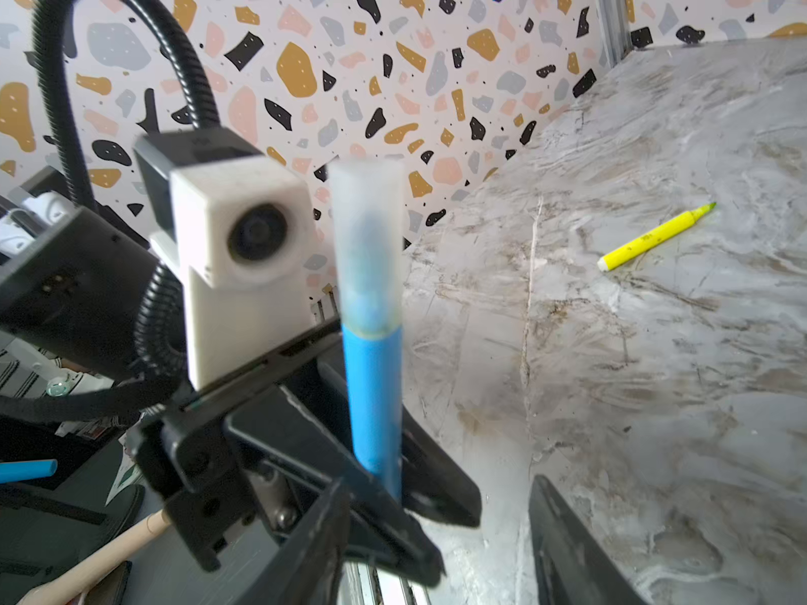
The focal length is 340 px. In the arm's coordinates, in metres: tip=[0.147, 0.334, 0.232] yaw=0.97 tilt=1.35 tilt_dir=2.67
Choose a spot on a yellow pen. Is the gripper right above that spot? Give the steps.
Yellow pen: pixel (654, 239)
Spot straight below the gripper: (469, 518)
Gap right in the image ≈ 0.153 m
Gap up in the image ≈ 0.266 m
Image right, in the arm's axes = (cos(yaw), sin(yaw)) = (cos(0.97), sin(0.97)) = (0.565, 0.825)
Image up, in the arm's axes = (-sin(yaw), cos(yaw)) = (-0.825, 0.565)
Move = gap right × image right + gap up × image up = 0.153 × (0.565, 0.825) + 0.266 × (-0.825, 0.565) = (-0.133, 0.277) m
Target = tip + move = (0.147, 0.334) + (-0.133, 0.277) = (0.014, 0.611) m
Length of the move = √((-0.133)² + 0.277²) = 0.307 m
Lined up (within 0.02 m)? 0.307 ≥ 0.02, so no
